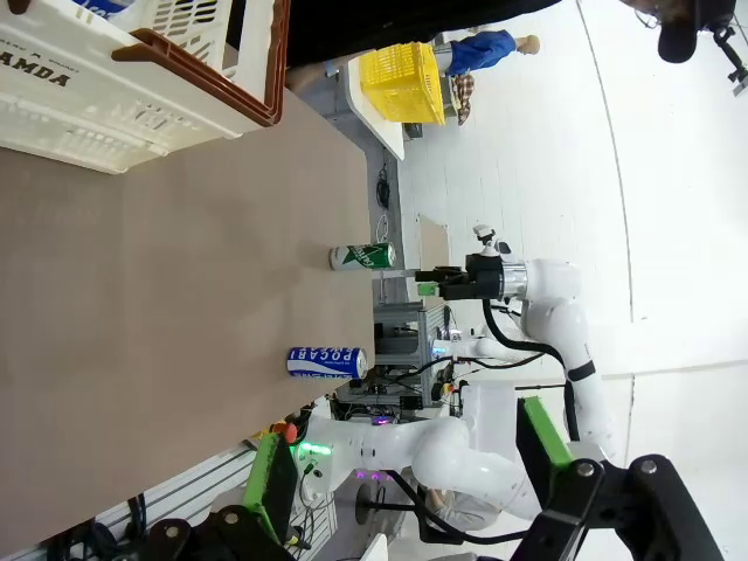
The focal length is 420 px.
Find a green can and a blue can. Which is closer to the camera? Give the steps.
Green can: pixel (361, 255), depth ≈ 86.7 cm
Blue can: pixel (326, 361), depth ≈ 68.5 cm
Comparison: 68.5 < 86.7
Answer: blue can
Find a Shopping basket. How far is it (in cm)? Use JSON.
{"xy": [69, 104], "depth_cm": 21.7}
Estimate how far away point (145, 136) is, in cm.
29.9
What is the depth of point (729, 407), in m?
3.254
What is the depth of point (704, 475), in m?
3.203
